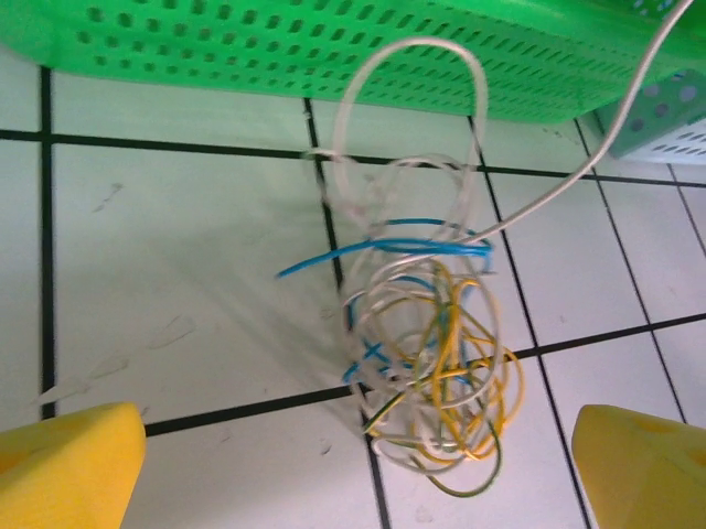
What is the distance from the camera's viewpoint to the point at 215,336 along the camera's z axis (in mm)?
150

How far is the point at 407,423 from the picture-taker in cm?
17.2

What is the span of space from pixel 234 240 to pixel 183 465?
0.08 m

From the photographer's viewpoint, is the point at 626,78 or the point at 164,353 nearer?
the point at 164,353

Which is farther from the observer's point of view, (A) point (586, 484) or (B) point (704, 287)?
(B) point (704, 287)

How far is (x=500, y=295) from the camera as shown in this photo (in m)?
0.21

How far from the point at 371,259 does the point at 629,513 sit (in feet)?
0.42

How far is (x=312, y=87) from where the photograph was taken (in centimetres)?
17.8

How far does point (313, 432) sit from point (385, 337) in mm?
43

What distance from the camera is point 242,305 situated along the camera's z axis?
0.16 m

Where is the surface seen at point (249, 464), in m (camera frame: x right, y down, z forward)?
(-0.033, 0.065, 0.142)

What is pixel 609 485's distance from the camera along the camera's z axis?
0.272 feet

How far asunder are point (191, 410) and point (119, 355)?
0.03 m

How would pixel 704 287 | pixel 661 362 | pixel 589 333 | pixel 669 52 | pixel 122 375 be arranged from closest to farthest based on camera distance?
1. pixel 122 375
2. pixel 669 52
3. pixel 589 333
4. pixel 661 362
5. pixel 704 287

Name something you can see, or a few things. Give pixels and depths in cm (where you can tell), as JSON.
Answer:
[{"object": "cables", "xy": [432, 364]}, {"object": "green basket", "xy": [276, 55], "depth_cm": 14.9}]

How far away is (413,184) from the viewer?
0.21 metres

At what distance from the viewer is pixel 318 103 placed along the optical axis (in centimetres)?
20.2

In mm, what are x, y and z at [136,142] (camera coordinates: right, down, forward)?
(-79, -46, 159)
